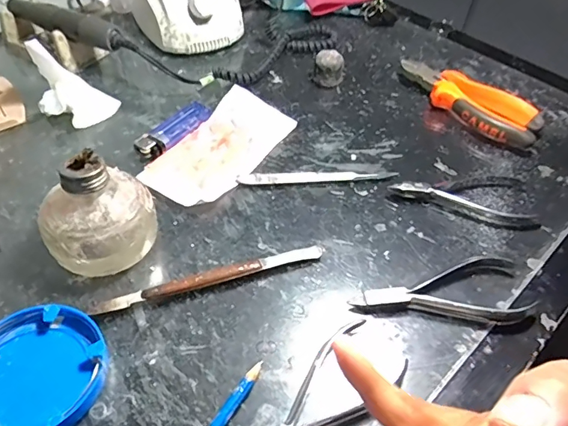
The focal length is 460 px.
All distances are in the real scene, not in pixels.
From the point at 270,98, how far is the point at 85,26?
196 mm

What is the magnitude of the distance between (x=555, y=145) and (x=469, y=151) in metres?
0.083

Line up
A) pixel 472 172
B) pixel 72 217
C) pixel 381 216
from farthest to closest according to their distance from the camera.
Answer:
1. pixel 472 172
2. pixel 381 216
3. pixel 72 217

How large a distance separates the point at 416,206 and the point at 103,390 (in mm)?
266

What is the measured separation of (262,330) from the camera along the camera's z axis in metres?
0.302

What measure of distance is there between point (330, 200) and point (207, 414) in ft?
0.623

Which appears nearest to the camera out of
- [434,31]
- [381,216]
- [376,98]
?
[381,216]

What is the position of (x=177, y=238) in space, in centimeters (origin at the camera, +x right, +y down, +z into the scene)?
(-8.2, 2.0, 34.7)

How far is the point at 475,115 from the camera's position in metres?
0.435

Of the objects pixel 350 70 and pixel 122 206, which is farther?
pixel 350 70

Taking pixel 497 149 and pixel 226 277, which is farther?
pixel 497 149

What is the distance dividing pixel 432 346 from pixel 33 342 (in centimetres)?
25.4

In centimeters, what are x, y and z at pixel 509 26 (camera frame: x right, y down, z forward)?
(52.4, -43.2, 106.3)

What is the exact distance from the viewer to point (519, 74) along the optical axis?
0.513m

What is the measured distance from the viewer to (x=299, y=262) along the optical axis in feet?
1.103

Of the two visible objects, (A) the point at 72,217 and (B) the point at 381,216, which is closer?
(A) the point at 72,217

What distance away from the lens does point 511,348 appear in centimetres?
30.4

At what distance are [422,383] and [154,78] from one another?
0.389m

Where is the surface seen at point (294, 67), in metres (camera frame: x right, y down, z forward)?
(0.012, -0.161, 0.507)

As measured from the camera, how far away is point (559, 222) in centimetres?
37.3

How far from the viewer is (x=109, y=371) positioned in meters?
0.277

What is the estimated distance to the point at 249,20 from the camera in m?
0.576

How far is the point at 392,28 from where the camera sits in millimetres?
578
